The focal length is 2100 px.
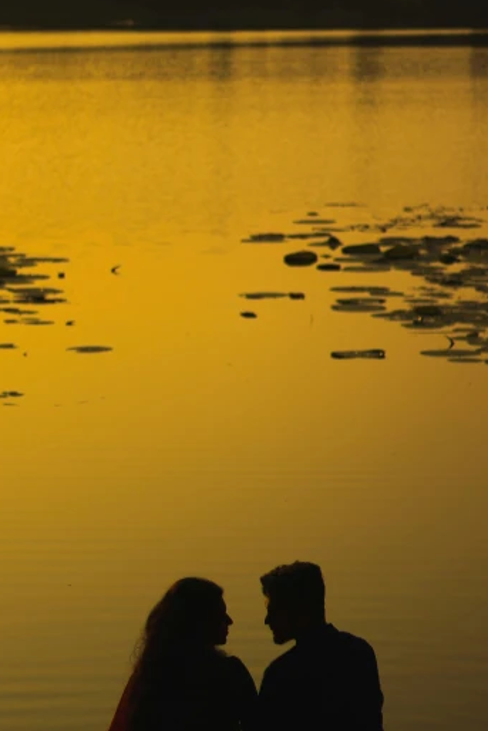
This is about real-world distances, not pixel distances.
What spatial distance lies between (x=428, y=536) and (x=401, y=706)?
2407mm

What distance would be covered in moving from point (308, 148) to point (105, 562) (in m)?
30.7

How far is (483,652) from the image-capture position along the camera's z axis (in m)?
9.03

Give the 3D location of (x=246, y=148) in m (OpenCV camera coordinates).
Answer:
(0.05, -4.18, 40.43)

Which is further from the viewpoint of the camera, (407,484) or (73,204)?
(73,204)

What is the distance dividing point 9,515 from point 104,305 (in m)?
7.83

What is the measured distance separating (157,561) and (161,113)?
141 feet

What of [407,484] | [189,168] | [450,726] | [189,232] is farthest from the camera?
[189,168]

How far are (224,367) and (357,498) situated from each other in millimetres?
4175

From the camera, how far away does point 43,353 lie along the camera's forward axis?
53.4 ft

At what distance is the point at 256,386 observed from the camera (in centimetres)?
1489

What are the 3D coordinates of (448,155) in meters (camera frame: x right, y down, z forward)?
(3.75, -3.85, 38.44)

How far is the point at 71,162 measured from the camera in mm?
37709

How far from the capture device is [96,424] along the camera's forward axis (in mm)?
13577

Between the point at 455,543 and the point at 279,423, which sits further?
the point at 279,423

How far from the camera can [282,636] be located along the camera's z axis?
19.4 feet

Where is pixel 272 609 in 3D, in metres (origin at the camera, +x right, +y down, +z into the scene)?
(0.08, 0.69, 5.93)

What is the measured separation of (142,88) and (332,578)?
184ft

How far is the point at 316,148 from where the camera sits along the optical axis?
133 feet

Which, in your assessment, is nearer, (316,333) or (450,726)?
(450,726)

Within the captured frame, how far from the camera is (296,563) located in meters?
5.97

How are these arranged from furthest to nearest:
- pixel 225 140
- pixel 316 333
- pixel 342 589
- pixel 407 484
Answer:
1. pixel 225 140
2. pixel 316 333
3. pixel 407 484
4. pixel 342 589

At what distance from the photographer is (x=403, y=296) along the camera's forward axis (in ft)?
61.8
